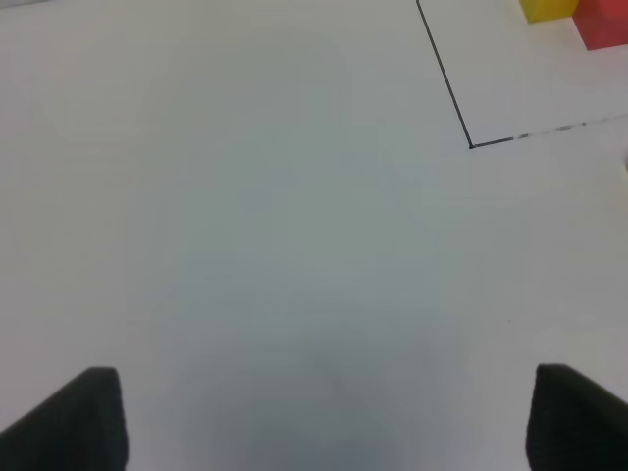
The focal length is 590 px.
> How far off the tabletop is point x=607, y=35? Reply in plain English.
Relative to the tabletop, the height of point x=607, y=35 is 1.6 cm.
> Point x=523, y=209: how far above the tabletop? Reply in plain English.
Relative to the tabletop, the height of point x=523, y=209 is 0.0 cm.
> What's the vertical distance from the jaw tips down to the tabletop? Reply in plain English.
The tool tip's height over the tabletop is 29.1 cm.
